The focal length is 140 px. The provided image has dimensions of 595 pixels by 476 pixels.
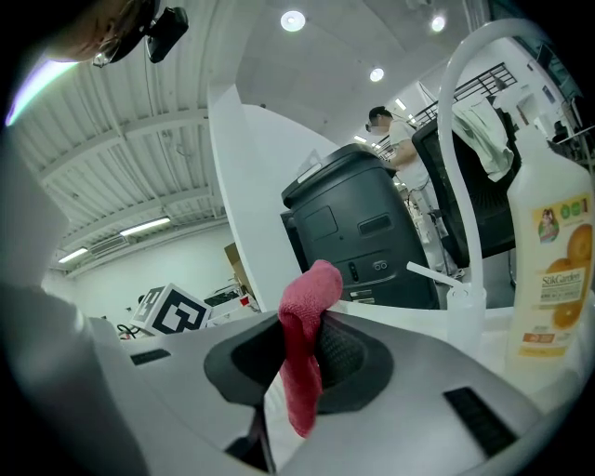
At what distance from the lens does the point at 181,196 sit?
93.96 inches

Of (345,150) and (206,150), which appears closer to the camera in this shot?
(345,150)

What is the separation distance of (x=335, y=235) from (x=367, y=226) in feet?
0.487

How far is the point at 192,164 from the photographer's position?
6.284ft

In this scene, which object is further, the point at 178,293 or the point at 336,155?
the point at 336,155

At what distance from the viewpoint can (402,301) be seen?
48.0cm

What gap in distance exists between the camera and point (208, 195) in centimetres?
267.8

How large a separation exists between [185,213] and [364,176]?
4.294 meters

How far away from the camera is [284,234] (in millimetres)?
743

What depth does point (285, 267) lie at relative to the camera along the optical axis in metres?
0.708

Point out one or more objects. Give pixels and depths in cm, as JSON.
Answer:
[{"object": "cloth", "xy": [302, 353], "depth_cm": 9.1}]

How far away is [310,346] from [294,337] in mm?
16

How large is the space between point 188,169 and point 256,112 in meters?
1.722

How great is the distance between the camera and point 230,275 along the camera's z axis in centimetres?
380.2

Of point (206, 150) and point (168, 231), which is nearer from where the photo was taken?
point (206, 150)

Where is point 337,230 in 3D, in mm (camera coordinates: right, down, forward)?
(162, -50, 609)

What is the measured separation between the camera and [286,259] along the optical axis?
720 mm

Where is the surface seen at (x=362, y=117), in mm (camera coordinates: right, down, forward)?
(2228, -4468, 3870)
